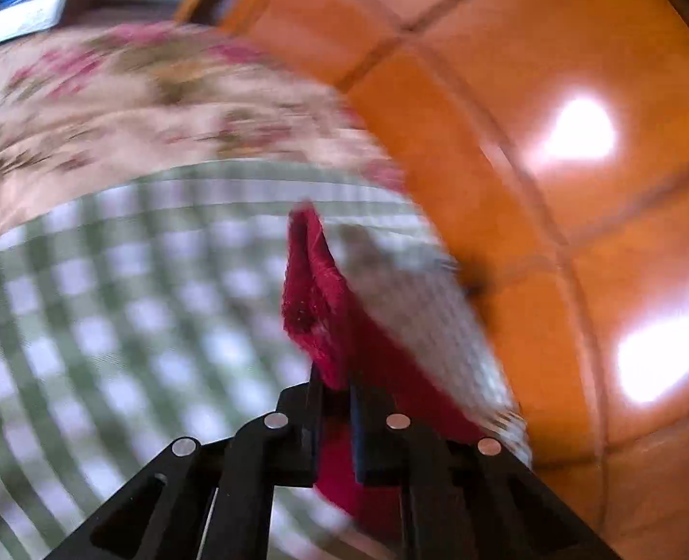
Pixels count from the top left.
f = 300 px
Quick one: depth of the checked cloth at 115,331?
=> approximately 4.3 in
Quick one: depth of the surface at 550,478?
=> approximately 15.7 in
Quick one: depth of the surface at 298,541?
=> approximately 4.6 in
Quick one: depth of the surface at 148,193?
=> approximately 5.6 in
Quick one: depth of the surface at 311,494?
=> approximately 5.6 in
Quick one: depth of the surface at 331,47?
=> approximately 17.1 in
